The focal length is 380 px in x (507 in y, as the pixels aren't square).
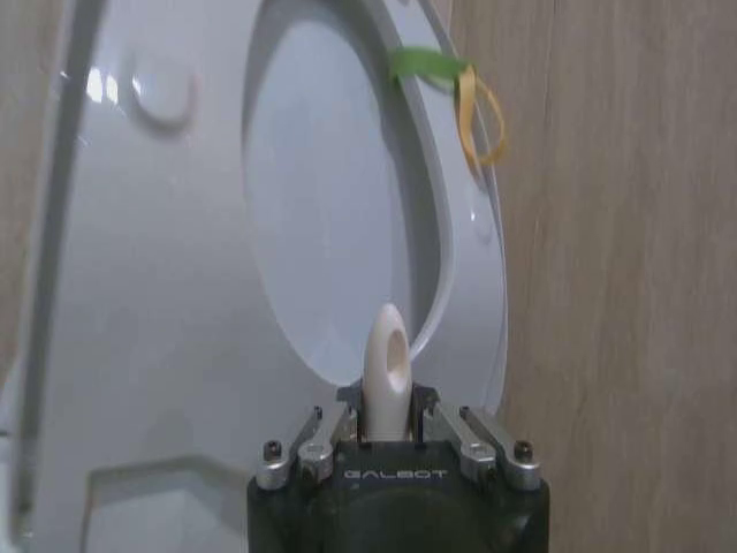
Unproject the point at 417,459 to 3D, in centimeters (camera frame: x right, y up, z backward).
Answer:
(1.7, -4.5, -12.6)

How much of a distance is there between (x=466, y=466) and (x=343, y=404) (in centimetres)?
5.7

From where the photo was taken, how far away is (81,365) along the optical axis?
0.175m

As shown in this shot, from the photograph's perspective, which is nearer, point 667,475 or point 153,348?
point 153,348

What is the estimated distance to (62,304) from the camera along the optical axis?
166 mm

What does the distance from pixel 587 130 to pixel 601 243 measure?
15.2 cm

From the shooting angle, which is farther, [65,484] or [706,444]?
[706,444]

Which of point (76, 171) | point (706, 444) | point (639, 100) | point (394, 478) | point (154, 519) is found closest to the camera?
point (394, 478)

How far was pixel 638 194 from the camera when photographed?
572mm

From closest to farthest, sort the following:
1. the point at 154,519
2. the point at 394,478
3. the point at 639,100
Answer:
the point at 394,478 → the point at 154,519 → the point at 639,100

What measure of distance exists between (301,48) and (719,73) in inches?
22.83

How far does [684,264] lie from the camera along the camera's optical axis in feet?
1.714

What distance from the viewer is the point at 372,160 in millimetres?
397

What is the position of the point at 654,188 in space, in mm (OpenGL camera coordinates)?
(437, 105, -557)

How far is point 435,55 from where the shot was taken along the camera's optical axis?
0.399 m

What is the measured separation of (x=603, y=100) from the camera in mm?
622

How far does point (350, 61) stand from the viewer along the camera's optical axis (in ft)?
1.300

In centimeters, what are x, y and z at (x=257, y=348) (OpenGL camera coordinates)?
(-6.8, -3.1, -23.1)

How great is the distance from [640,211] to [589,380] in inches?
8.43

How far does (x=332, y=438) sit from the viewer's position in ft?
0.429

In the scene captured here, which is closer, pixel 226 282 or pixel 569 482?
pixel 226 282

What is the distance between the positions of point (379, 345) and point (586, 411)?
56.4 cm

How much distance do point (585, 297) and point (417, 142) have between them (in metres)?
0.406
